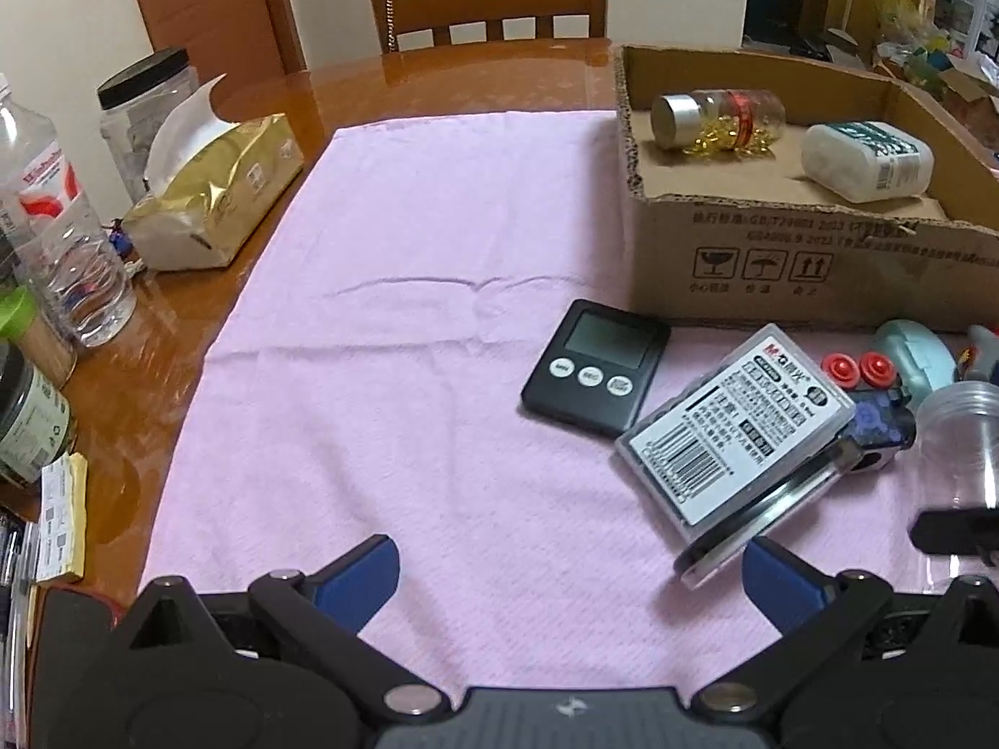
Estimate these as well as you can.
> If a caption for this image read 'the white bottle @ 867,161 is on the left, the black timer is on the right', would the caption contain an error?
yes
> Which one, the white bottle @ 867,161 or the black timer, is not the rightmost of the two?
the black timer
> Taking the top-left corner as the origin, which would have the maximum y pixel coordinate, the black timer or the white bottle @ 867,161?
the black timer
